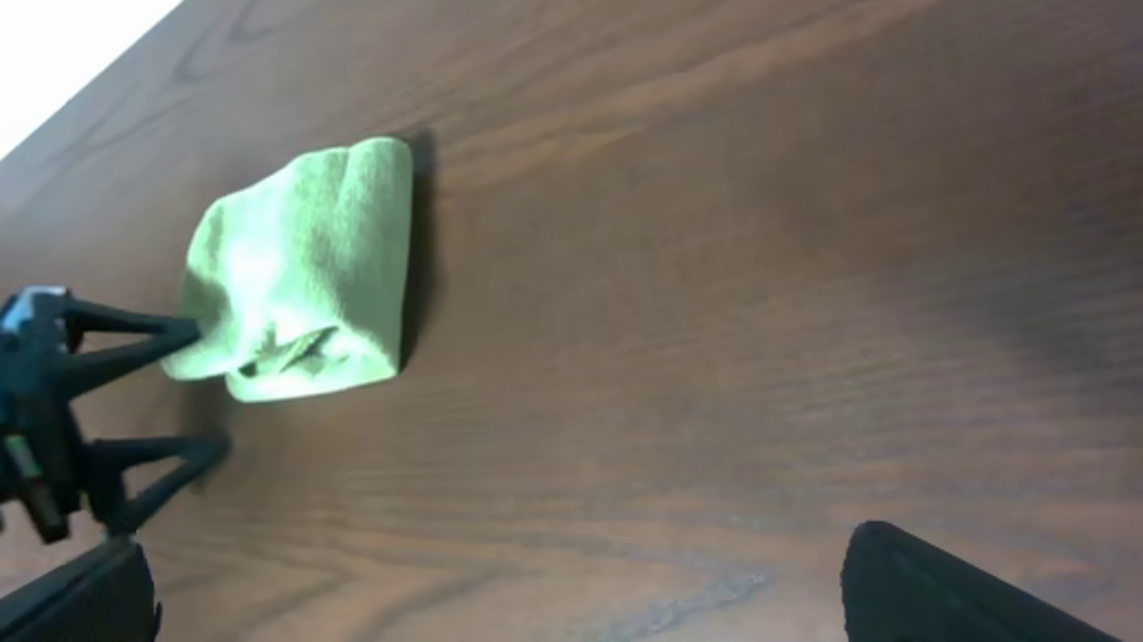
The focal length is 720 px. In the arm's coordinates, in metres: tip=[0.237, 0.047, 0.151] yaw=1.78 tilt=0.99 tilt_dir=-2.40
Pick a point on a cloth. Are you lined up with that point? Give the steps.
Cloth: pixel (300, 247)
Going straight down, the gripper lands at: (812, 596)
Error right in the picture ≈ -0.192 m
Error up in the picture ≈ 0.155 m
Picture right, in the arm's axes = (cos(yaw), sin(yaw)) = (cos(1.78), sin(1.78)) = (-0.208, 0.978)
Picture up, in the arm's axes = (-sin(yaw), cos(yaw)) = (-0.978, -0.208)
Move = error right × picture right + error up × picture up = -0.192 × (-0.208, 0.978) + 0.155 × (-0.978, -0.208) = (-0.112, -0.220) m
Goal = tip + move = (0.237, 0.047) + (-0.112, -0.220) = (0.125, -0.173) m
Distance to move = √((-0.112)² + (-0.220)²) = 0.247 m
Lined up (within 0.02 m)? 0.247 ≥ 0.02, so no
